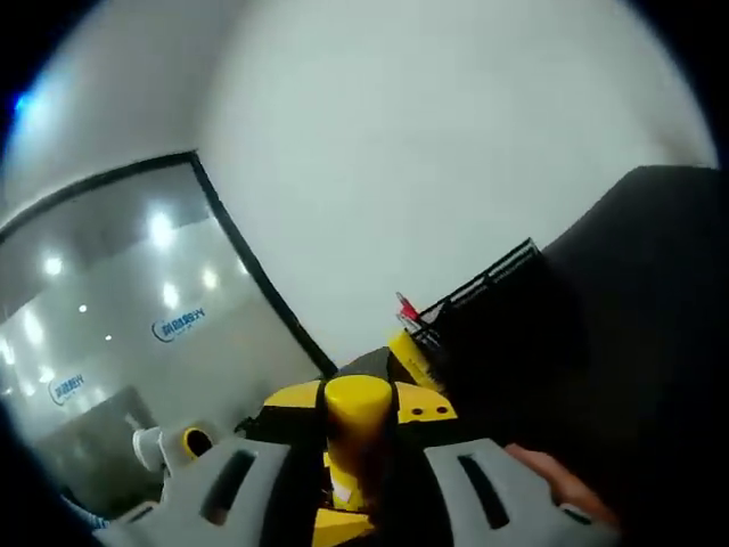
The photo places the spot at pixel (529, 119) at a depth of 0.35 m.
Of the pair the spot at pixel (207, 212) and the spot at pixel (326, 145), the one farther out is the spot at pixel (207, 212).
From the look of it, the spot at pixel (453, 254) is 0.57 m from the camera.
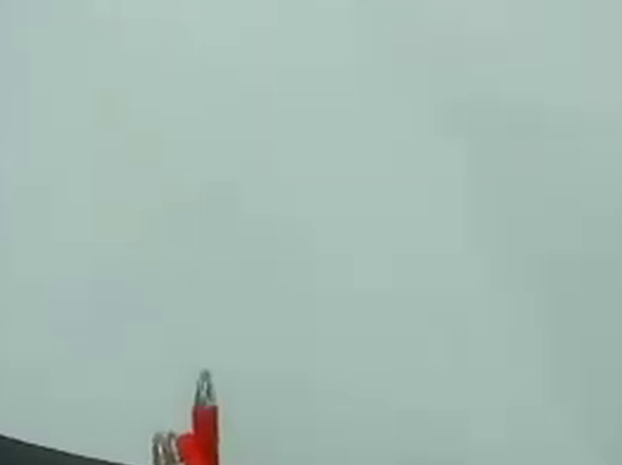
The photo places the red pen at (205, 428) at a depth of 0.20 m.
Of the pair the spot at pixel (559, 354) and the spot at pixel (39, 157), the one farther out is the spot at pixel (39, 157).
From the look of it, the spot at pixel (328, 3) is 0.50 m from the camera.
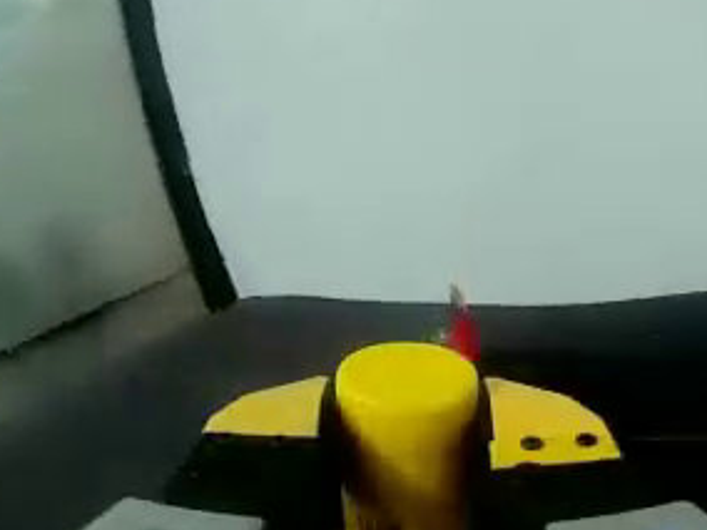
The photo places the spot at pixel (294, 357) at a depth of 0.66 m.
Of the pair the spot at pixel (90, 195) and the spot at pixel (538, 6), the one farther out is the spot at pixel (90, 195).
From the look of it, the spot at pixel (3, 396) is 0.74 m from the camera.
